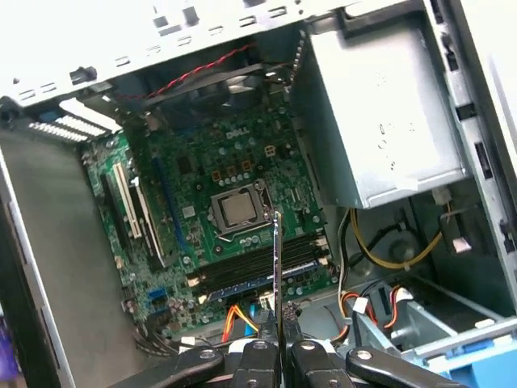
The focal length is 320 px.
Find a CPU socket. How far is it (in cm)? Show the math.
Location: (239, 209)
Edge pixels: (211, 218), (270, 199)
Size in pixels = sqrt((270 - 211)**2 + (218 - 199)**2) = 62 px
Actual size ~ 7.0 cm
Distance from the camera = focal length * actual size / size in pixels = 320 * 7.0 / 62 = 36.1 cm
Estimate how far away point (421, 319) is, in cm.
28.8
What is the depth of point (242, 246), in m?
0.371
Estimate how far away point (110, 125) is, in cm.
34.6
